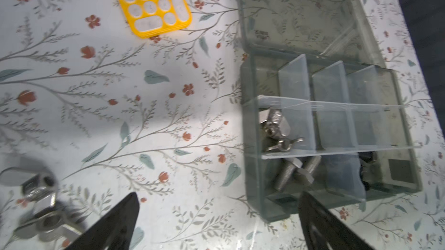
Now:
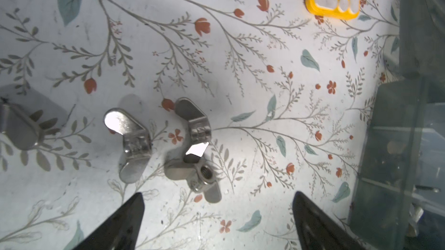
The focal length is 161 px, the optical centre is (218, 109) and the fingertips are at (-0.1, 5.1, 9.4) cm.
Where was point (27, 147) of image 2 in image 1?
out of view
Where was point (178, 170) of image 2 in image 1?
[27, 230]
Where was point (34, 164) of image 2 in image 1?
out of view
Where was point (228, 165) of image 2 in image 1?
[91, 202]
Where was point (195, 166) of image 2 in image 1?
[37, 221]
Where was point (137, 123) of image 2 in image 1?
out of view
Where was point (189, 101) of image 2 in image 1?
[11, 168]
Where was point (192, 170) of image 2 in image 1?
[34, 226]
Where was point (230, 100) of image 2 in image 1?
[76, 145]
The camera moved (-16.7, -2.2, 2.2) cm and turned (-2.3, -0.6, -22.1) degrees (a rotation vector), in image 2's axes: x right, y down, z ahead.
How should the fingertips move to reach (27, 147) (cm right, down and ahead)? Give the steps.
Match in image 1: out of view, so can't triangulate
Depth ~ 9.6 cm
Right of the camera ~ -11.4 cm
Down from the camera ~ 2.1 cm
Offset = (right, down, depth) - fingertips = (-11.4, 2.1, 9.6) - (-0.1, 5.1, 9.4) = (-11.3, -3.0, 0.2) cm
Between the fingers? no
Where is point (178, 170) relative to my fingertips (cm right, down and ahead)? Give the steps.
Match in image 1: (27, 230)
Lens distortion: small
Corrected for the turn = (27, 230) rotated by (2.3, 0.6, 22.1) degrees = (5, 142)
Shift in x = 5 - 178 = -173 px
Pixels from centre = 5 - 218 = -213 px
Depth = (focal length * move right - pixels from centre * move ahead) / shift = (161 * (-16.7) - (-213) * 2.2) / (-173) = (-2688.7 - (-468.6)) / (-173) = -2220.1 / (-173) = 12.8 cm
Right of the camera ~ -3.2 cm
Down from the camera ~ 4.6 cm
Offset = (right, down, depth) - fingertips = (-3.2, 4.6, 12.8) - (-0.1, 5.1, 9.4) = (-3.1, -0.5, 3.4) cm
Between the fingers? no
